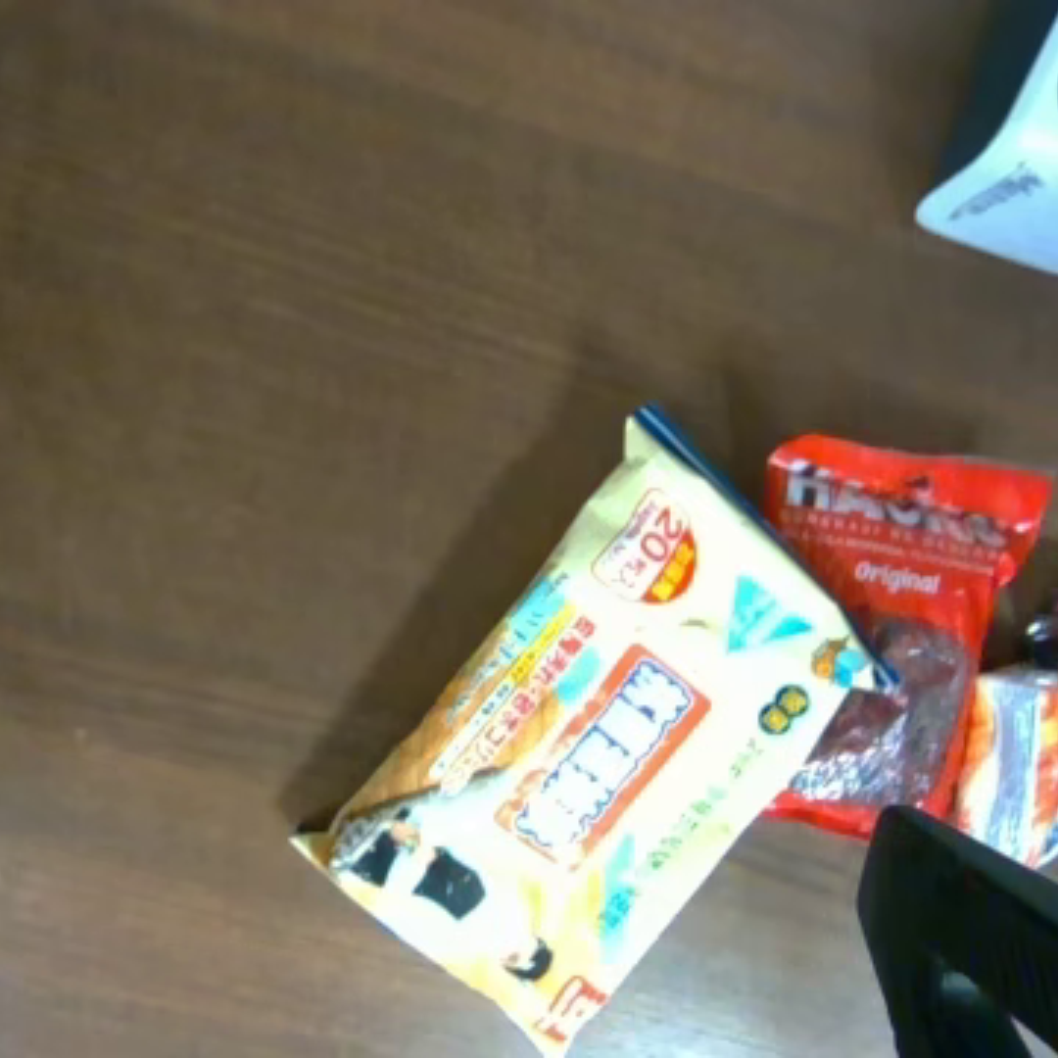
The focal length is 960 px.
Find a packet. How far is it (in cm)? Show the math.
Pixel: (527, 841)
Endpoints: (427, 954), (768, 531)
Apparent size = √((768 - 427)² + (954 - 531)²) = 543 px
Physical size ≈ 19.8 cm
Depth = focal length · physical size / apparent size = 960 · 19.8 / 543 = 35.0 cm
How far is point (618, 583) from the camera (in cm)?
34.1
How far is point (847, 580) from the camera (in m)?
0.356
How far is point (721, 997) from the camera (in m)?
0.394
